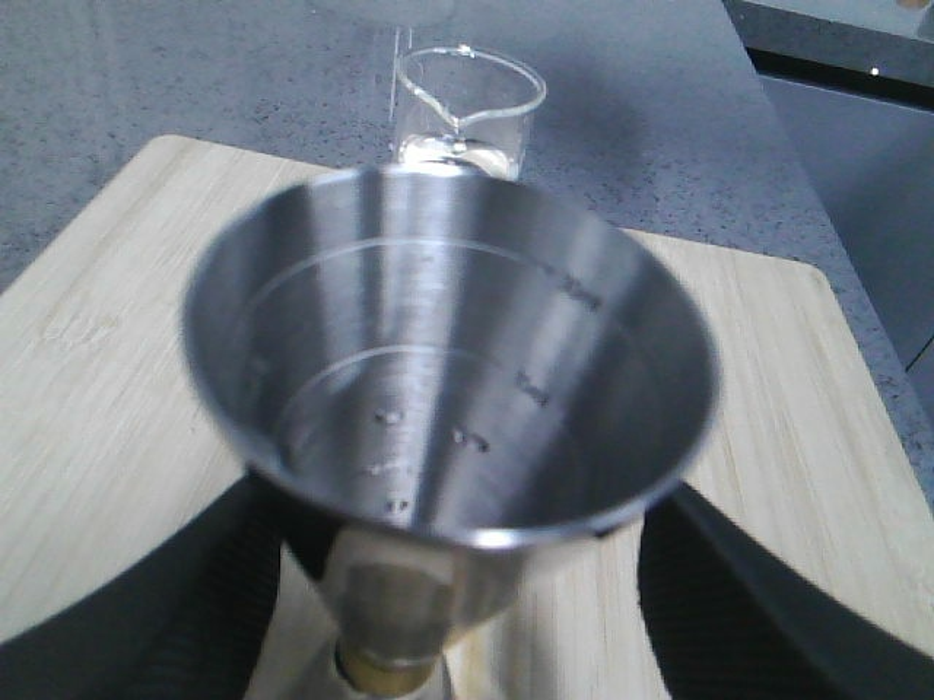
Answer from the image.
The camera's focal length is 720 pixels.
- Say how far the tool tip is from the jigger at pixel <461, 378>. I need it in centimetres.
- 2.5 centimetres
